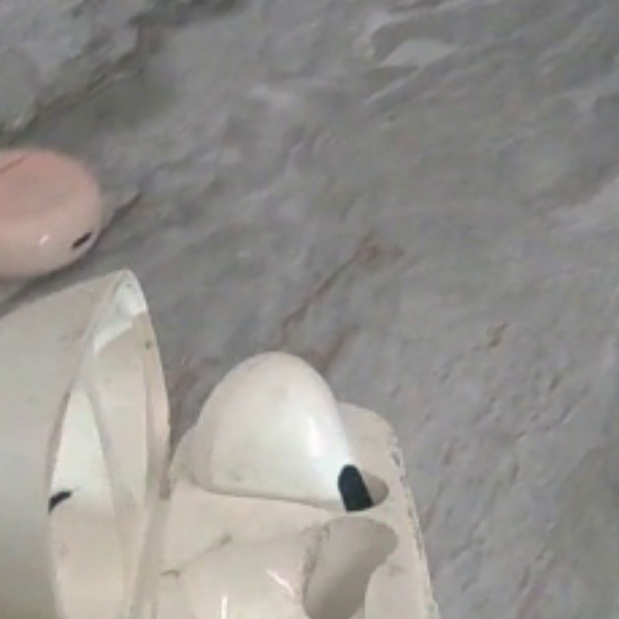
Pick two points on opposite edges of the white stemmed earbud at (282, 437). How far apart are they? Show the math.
Actual size ≈ 1.2 cm
Opposite edges: (275, 498), (292, 358)
Size in pixels = √((292 - 275)² + (498 - 358)²) = 141 px
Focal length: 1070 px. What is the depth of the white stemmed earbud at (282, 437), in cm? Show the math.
Depth = focal length · actual size / size in pixels = 1070 · 1.2 / 141 = 9.1 cm
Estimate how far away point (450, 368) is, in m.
0.289
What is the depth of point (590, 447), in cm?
26.9
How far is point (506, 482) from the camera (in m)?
0.259
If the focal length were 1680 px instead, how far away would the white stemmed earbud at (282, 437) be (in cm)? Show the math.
Depth = focal length · actual size / size in pixels = 1680 · 1.2 / 141 = 14.3 cm
